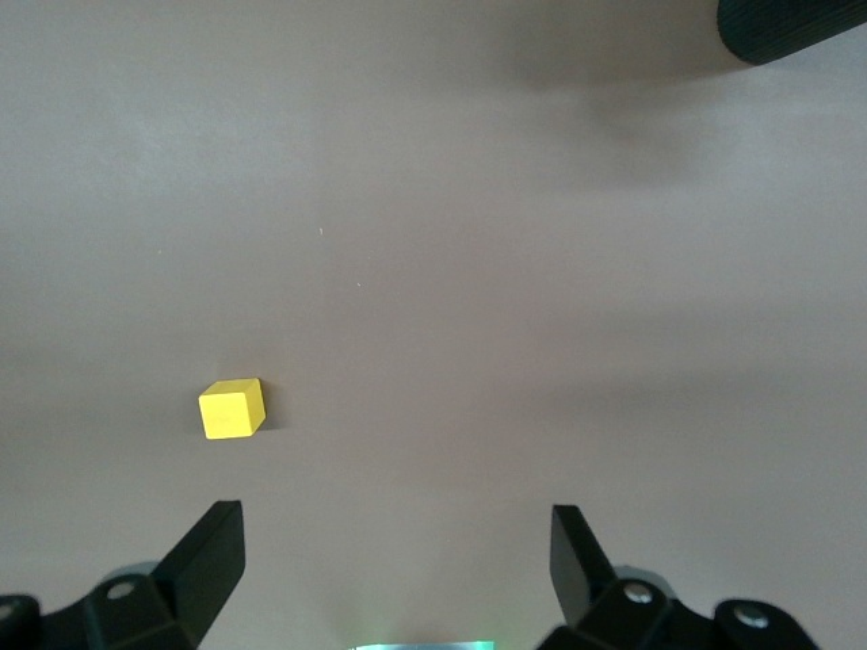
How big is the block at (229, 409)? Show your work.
Actual span ≈ 6.4 cm
Endpoints: (200, 412), (264, 406)
Span in the image = √((264 - 200)² + (412 - 406)²) = 64 px
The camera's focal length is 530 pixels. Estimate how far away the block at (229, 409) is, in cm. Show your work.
Distance from the camera = focal length · actual span / span in the image = 530 · 6.4 / 64 = 53.0 cm
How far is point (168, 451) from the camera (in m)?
0.604
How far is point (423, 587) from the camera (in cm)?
64.7
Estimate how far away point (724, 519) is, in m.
0.630
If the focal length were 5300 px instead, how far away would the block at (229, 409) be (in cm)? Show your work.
Distance from the camera = focal length · actual span / span in the image = 5300 · 6.4 / 64 = 530.0 cm
